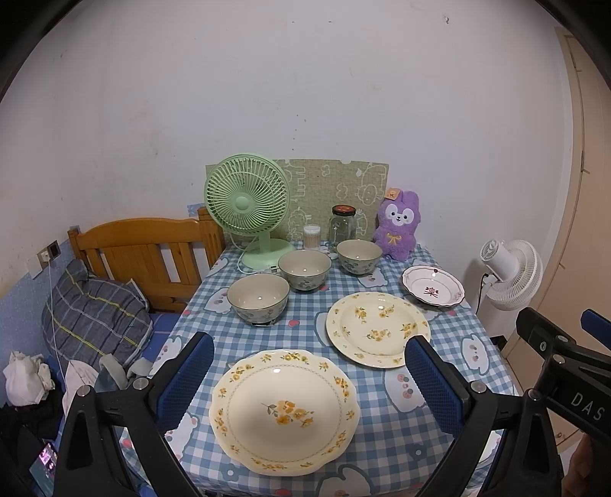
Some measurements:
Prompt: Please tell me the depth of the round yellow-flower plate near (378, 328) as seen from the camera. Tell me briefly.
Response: Estimated at 451 millimetres.

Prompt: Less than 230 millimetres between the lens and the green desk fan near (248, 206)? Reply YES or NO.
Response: NO

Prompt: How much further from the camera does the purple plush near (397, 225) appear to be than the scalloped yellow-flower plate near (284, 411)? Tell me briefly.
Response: Roughly 358 millimetres.

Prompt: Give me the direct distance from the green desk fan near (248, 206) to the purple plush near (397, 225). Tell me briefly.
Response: About 428 millimetres.

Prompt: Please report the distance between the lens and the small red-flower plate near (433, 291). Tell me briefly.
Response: 549 millimetres.

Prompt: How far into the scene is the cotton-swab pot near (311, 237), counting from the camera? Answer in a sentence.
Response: The cotton-swab pot near (311, 237) sits about 719 millimetres away.

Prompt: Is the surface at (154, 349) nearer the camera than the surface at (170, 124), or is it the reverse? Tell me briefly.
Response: Should be the surface at (170, 124).

